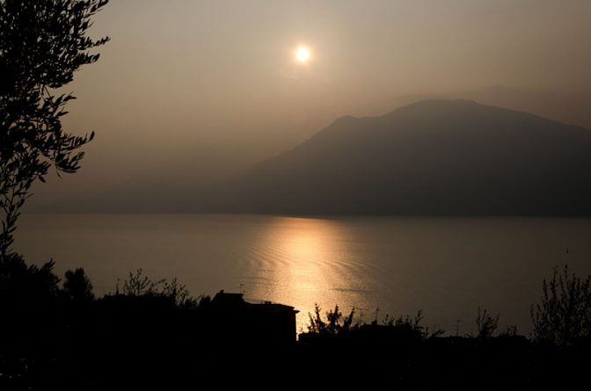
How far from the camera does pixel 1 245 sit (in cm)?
840

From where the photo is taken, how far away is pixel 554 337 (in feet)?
53.8

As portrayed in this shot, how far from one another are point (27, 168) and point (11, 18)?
2.51 m

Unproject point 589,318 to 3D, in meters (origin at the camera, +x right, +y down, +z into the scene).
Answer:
(8.37, 3.50, 15.47)

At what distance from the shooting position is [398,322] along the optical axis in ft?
50.4

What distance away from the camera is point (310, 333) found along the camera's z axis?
36.3 ft

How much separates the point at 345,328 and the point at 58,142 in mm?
5850

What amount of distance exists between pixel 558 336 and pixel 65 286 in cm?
2957

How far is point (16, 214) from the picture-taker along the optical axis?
331 inches

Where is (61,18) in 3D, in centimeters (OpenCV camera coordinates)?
(-408, -309, 945)

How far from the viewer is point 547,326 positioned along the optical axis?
55.7ft

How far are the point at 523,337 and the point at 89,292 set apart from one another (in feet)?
88.2

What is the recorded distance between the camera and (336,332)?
32.5 ft

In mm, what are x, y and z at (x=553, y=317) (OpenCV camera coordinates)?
(7865, 3725, 16562)

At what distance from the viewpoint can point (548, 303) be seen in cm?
1677

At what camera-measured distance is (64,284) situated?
35.3 meters
